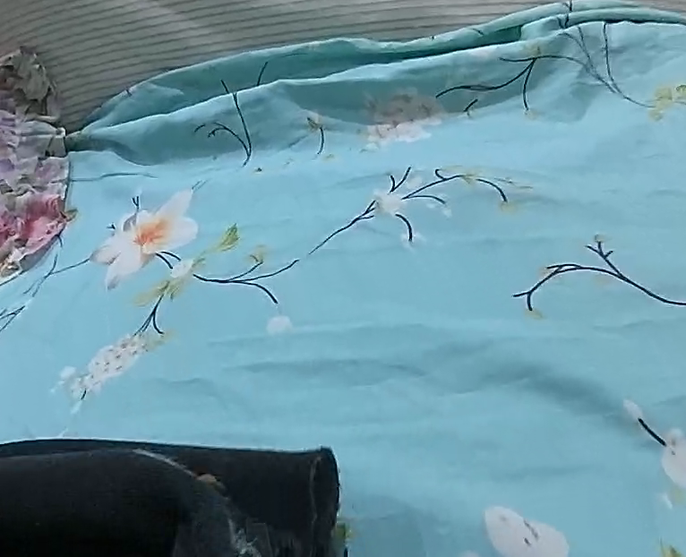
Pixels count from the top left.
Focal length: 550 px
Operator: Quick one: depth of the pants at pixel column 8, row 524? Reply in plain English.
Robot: The pants at pixel column 8, row 524 is at a depth of 0.118 m.
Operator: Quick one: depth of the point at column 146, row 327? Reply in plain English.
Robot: The point at column 146, row 327 is at a depth of 0.313 m.
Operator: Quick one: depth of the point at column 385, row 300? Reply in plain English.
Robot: The point at column 385, row 300 is at a depth of 0.261 m.
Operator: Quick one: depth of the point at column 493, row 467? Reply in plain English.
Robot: The point at column 493, row 467 is at a depth of 0.171 m.
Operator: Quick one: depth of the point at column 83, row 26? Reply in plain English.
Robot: The point at column 83, row 26 is at a depth of 0.504 m.
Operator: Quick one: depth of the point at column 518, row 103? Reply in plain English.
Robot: The point at column 518, row 103 is at a depth of 0.430 m.
